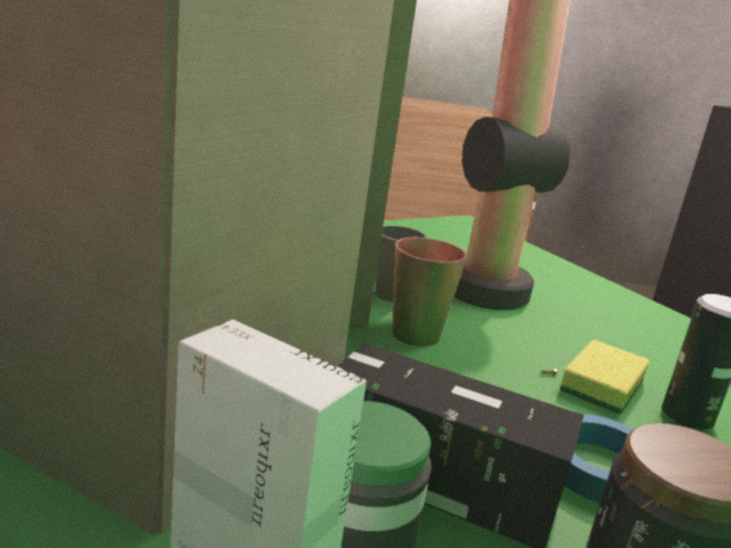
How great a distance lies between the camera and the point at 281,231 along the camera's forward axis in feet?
1.633

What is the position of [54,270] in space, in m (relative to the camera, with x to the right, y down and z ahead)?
(-0.203, -0.003, 0.444)

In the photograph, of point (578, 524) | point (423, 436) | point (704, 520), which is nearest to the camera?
point (704, 520)

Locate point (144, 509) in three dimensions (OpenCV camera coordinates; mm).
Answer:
(-151, 161, 466)

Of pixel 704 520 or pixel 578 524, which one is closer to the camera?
pixel 704 520

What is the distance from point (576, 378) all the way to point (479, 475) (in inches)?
10.27

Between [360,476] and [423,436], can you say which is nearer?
[360,476]

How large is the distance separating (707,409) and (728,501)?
0.370m

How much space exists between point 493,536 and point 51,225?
383 millimetres

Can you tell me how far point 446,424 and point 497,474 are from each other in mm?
52

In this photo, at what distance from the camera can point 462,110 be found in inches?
104.45

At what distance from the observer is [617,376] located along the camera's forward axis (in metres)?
0.730

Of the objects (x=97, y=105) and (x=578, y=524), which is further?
(x=578, y=524)

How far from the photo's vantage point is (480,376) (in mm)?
746

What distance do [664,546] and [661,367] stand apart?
0.512 metres

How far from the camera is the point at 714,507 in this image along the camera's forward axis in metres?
0.349

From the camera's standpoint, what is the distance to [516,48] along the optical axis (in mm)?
847

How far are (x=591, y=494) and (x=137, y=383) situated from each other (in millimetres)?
377

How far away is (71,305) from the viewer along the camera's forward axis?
44.5 cm

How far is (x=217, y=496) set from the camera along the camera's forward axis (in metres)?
0.362

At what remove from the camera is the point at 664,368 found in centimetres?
82.8

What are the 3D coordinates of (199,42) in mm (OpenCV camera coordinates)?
(-90, -125, 368)

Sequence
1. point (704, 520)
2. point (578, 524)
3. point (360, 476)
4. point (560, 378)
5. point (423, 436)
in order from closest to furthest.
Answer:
point (704, 520) → point (360, 476) → point (423, 436) → point (578, 524) → point (560, 378)
